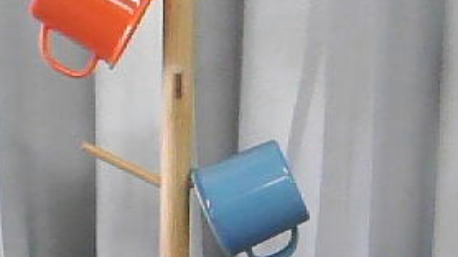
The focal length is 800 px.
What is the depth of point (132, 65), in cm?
71.6
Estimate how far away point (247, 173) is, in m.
0.570
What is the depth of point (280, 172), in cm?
57.0
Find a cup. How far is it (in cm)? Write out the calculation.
Position in the image: (247, 193)
Edges: (211, 225), (299, 191)
Size in the image = √((299 - 211)² + (225 - 191)²) = 94 px
True size ≈ 6.7 cm
Depth = focal length × true size / size in the image = 800 × 6.7 / 94 = 57.0 cm
